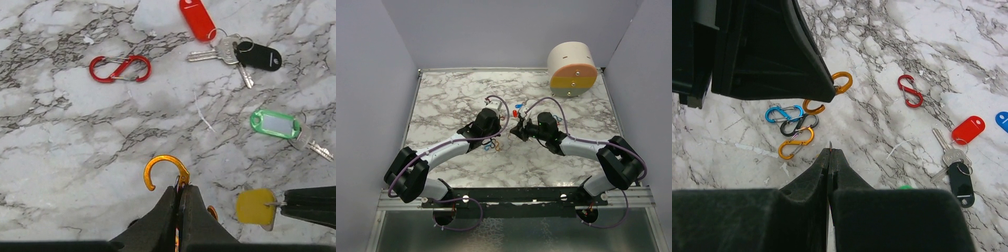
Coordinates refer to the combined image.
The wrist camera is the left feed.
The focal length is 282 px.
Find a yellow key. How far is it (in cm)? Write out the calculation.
Position in the image: (256, 206)
Endpoints: (252, 223), (259, 189)
Span in pixels = sqrt((259 - 252)**2 + (223 - 189)**2) = 35 px
Actual span ~ 2.1 cm
Depth = focal length * actual span / span in pixels = 282 * 2.1 / 35 = 16.9 cm
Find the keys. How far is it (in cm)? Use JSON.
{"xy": [225, 51], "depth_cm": 25.8}
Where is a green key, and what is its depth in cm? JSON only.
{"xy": [276, 122], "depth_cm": 26.5}
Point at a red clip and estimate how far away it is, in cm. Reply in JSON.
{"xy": [120, 68], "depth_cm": 23.5}
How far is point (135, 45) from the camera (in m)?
0.246
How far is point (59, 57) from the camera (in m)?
0.233
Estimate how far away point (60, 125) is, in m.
0.229
